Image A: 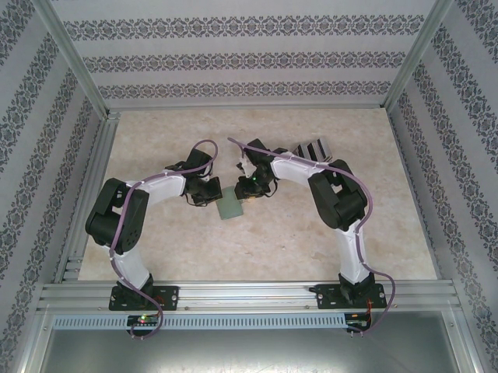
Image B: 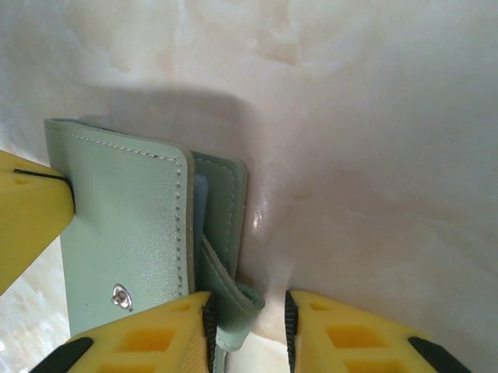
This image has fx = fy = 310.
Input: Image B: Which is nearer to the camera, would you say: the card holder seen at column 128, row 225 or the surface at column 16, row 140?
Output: The closer one is the card holder seen at column 128, row 225.
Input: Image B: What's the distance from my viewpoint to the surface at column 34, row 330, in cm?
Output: I'd estimate 19.7 centimetres.
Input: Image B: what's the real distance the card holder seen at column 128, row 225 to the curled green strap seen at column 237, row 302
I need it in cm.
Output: ~4.1 centimetres
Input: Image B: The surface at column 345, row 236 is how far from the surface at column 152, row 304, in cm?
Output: Close to 6.4 centimetres.
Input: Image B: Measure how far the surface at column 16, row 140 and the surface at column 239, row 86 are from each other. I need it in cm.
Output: Somewhere around 12.4 centimetres.
